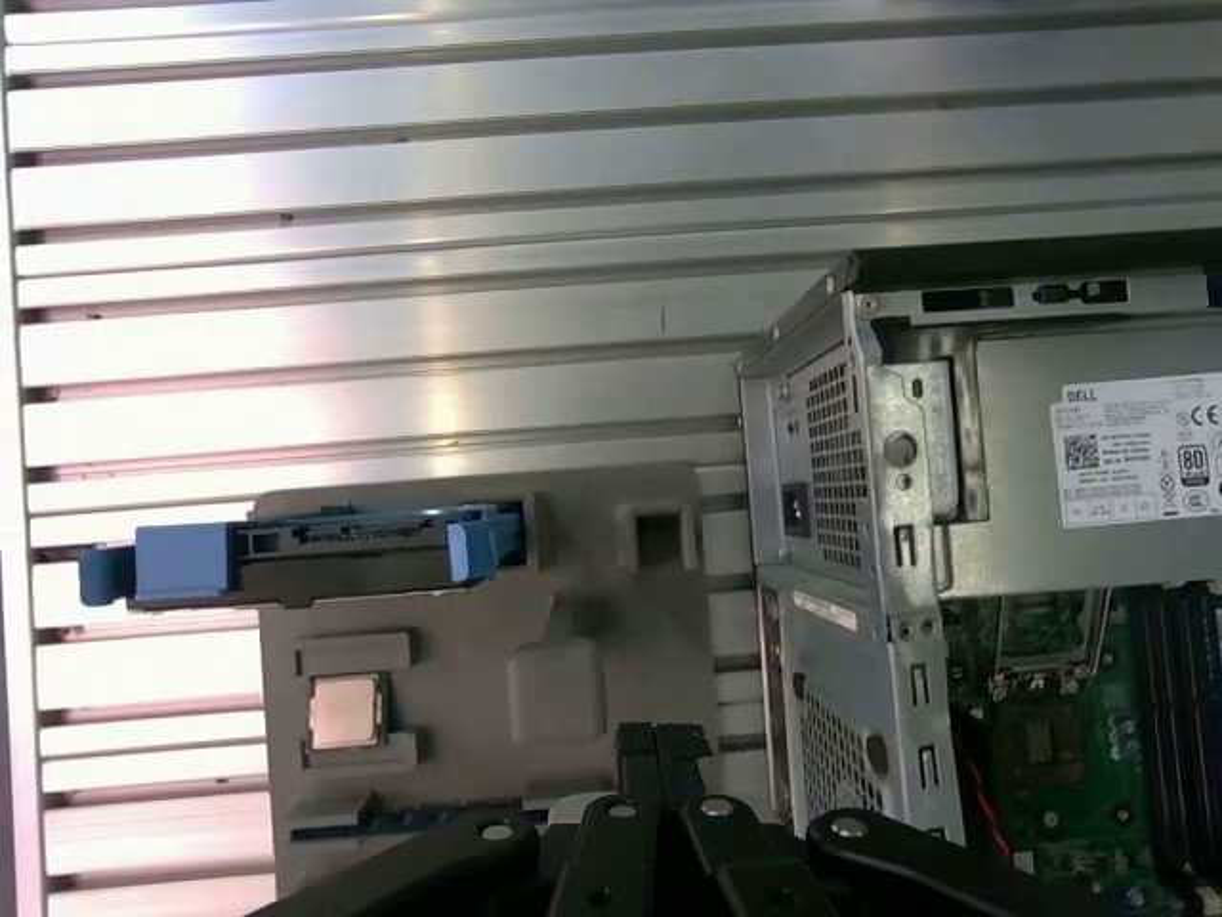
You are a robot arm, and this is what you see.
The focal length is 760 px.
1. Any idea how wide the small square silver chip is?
3.4 centimeters
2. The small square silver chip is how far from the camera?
35.5 centimeters
